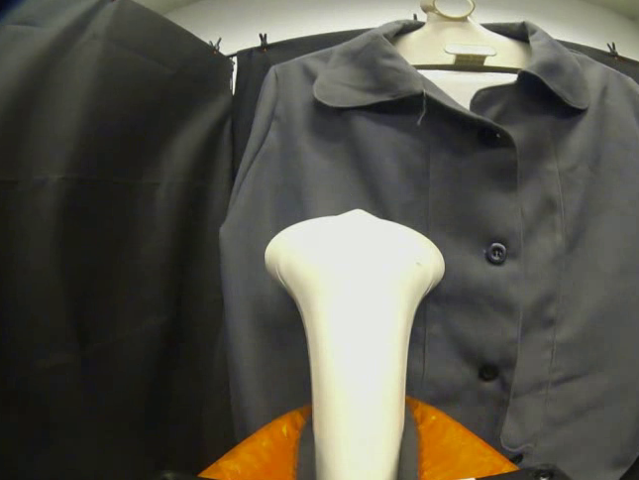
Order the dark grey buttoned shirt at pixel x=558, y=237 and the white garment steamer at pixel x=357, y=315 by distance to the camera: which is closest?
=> white garment steamer
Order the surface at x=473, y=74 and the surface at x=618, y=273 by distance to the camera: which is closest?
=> surface at x=618, y=273
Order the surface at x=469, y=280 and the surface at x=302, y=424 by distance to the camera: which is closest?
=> surface at x=302, y=424
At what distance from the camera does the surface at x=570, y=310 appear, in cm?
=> 18.5
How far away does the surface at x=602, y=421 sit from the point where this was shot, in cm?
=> 15.3
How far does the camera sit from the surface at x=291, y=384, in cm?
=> 21.7
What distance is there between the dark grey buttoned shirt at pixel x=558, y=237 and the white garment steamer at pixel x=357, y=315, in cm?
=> 18.2
